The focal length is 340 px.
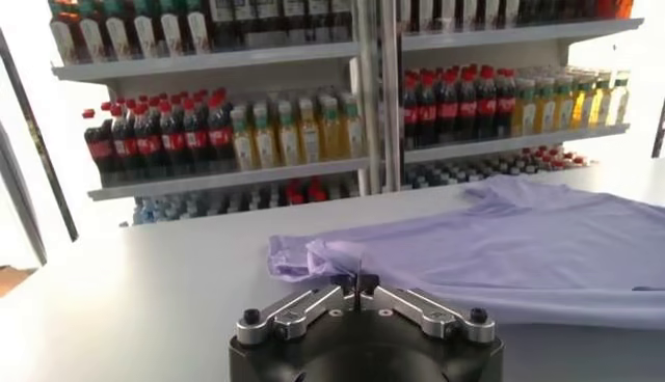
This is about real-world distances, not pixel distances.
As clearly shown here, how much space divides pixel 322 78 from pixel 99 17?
30.10 inches

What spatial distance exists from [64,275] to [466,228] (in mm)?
541

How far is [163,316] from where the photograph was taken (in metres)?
0.357

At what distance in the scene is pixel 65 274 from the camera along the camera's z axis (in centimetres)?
44.8

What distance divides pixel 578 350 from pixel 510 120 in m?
1.079

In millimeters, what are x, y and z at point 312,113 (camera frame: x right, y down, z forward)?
(-65, -263, 1090)

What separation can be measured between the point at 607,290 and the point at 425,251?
0.182m

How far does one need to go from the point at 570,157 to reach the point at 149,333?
58.33 inches

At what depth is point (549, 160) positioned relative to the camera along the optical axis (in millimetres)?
1312

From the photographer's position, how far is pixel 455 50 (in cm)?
142.4

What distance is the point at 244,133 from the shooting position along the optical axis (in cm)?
107.5

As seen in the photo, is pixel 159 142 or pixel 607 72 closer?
pixel 159 142

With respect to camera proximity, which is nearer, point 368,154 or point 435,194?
point 435,194

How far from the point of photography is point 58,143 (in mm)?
1503

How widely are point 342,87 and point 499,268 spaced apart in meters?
1.167

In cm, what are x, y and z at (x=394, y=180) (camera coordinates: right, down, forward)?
(19.3, -5.1, 107.5)

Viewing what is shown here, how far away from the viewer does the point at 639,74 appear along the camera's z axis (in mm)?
1239

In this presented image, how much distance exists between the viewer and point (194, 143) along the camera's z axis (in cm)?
105.8

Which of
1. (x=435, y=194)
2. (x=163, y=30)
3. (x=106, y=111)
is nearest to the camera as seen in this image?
(x=435, y=194)

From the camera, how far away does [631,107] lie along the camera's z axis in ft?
4.095

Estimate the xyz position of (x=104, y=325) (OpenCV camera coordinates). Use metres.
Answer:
(-0.236, 0.133, 0.351)

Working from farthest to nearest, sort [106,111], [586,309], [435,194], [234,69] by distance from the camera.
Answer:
1. [234,69]
2. [106,111]
3. [435,194]
4. [586,309]

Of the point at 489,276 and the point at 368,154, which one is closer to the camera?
the point at 489,276
